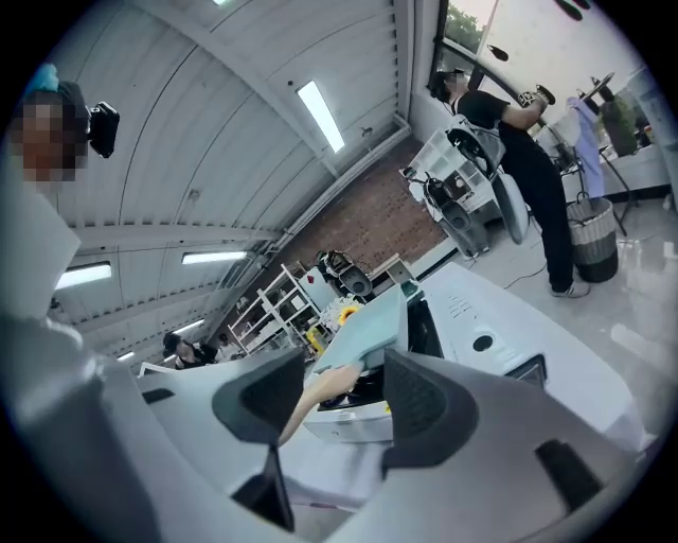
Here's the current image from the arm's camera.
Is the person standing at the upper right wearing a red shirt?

No, the shirt is black.

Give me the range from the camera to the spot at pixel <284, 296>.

11.3 ft.

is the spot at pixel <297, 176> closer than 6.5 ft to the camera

No.

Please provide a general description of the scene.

The photo is a tilted wide-angle view of a large indoor room with a white ribbed ceiling, bright ceiling lights and a brick wall. Several people are present, including one in dark clothing standing near the windows, and there are white shelves in the background. Two dark gripper fingers are in the foreground, in front of a pale green and white object.

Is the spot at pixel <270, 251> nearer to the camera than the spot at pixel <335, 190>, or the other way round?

The spot at pixel <335, 190>.

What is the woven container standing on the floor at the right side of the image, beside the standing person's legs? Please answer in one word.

Basket

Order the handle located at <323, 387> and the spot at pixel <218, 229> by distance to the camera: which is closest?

The handle located at <323, 387>.

